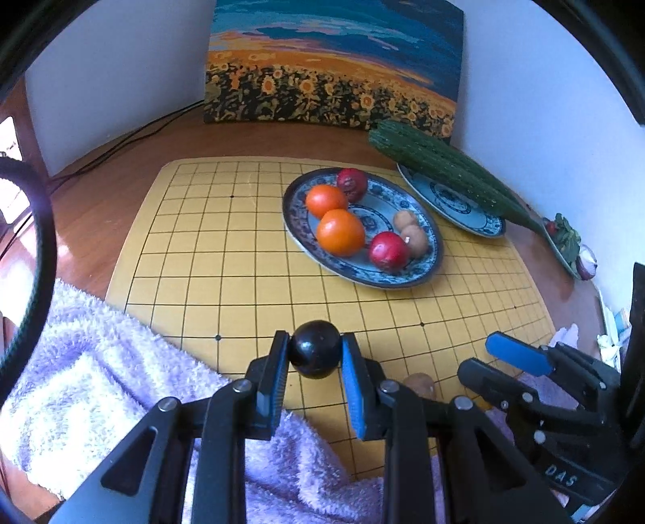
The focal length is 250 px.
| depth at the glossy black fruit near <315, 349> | 0.105 m |
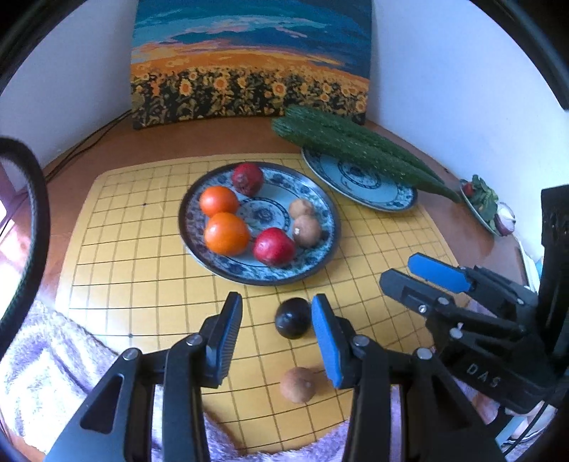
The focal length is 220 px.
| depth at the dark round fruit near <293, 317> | 0.135 m |
